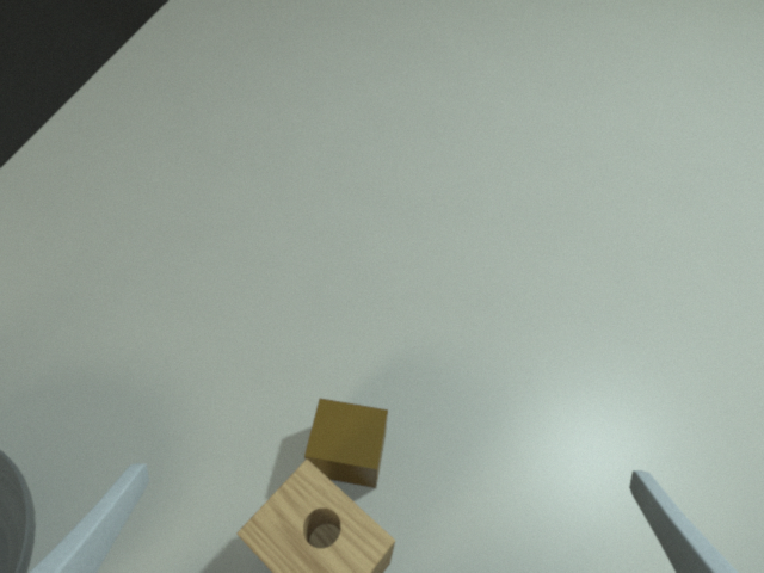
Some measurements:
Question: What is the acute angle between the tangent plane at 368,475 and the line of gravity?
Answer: 0 degrees

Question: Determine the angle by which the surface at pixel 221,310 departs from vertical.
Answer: 90 degrees

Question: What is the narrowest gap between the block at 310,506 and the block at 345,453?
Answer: 0.4in

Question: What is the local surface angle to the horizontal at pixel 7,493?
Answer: 47 degrees

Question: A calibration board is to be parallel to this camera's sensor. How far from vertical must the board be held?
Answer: 54 degrees

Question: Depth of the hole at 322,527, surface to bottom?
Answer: 1.4in

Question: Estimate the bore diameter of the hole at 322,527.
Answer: 0.7in

